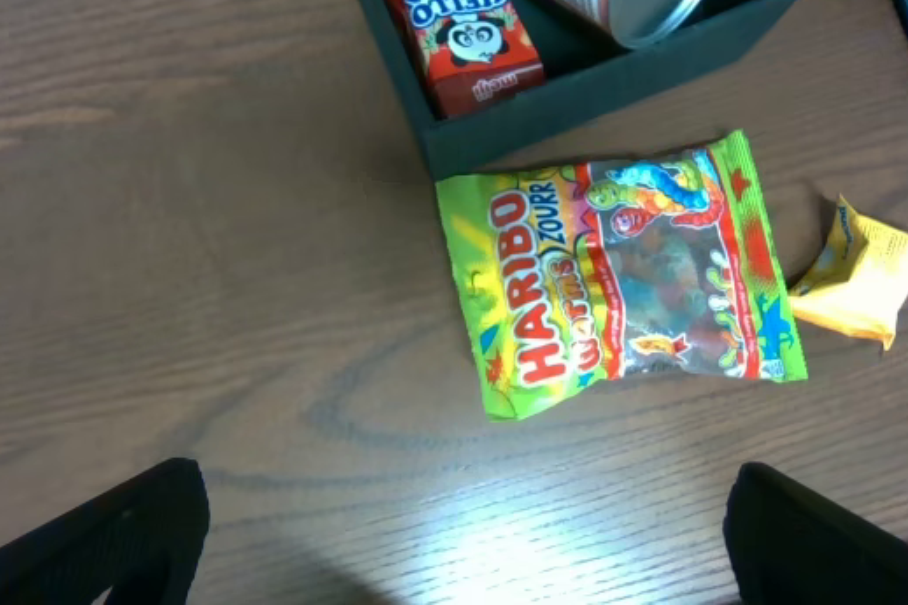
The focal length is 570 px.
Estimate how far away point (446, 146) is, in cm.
29.8
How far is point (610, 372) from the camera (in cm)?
30.1
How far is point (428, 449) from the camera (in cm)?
32.3
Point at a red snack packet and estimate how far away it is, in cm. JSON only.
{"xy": [479, 62], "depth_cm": 29.1}
